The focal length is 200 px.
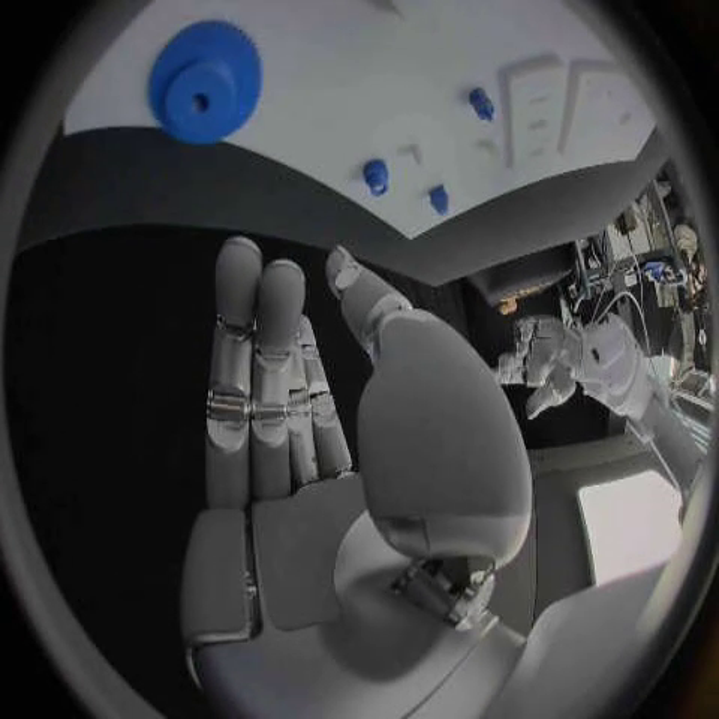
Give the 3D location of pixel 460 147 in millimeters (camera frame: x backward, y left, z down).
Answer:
(-129, -97, -153)

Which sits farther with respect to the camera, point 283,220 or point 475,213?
point 475,213

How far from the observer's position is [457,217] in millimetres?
258

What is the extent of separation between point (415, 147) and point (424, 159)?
19 millimetres

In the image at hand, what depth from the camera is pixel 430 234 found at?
30.2 centimetres

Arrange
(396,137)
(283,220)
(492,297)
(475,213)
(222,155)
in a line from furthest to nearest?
(492,297)
(475,213)
(283,220)
(396,137)
(222,155)

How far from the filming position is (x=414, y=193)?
193mm

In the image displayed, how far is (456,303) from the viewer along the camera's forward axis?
1.948 metres

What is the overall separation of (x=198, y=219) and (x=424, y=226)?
0.950 feet

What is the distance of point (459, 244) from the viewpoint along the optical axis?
354 millimetres

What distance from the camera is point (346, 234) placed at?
10.29 inches

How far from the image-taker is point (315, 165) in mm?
135

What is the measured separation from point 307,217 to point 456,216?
21.5 cm

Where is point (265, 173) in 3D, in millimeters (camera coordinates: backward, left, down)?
(-131, 72, -123)

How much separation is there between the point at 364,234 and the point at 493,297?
128.3 cm

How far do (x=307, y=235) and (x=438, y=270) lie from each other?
38.9cm

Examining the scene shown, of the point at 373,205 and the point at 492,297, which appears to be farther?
the point at 492,297

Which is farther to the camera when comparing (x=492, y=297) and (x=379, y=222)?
(x=492, y=297)

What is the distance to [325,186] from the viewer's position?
0.167m

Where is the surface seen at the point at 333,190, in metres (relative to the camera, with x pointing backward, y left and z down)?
(-0.176, 0.020, -0.134)

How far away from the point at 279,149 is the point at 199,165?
0.062 meters

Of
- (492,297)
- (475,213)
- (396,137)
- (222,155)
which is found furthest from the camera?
(492,297)

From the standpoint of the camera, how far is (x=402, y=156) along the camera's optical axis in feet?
0.459
